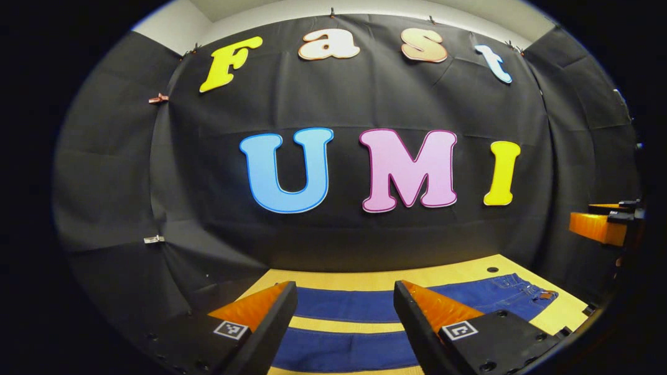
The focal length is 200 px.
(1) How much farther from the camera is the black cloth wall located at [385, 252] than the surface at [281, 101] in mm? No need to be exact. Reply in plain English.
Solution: 106 millimetres behind.
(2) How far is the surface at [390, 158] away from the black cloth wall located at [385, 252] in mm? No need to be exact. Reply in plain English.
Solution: 378 millimetres
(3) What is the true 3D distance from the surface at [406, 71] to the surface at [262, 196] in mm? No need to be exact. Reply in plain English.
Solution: 696 millimetres or so.
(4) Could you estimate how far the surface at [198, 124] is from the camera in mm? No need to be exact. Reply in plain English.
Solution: Its depth is about 584 millimetres.
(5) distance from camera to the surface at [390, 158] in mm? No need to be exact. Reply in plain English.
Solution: Roughly 601 millimetres.
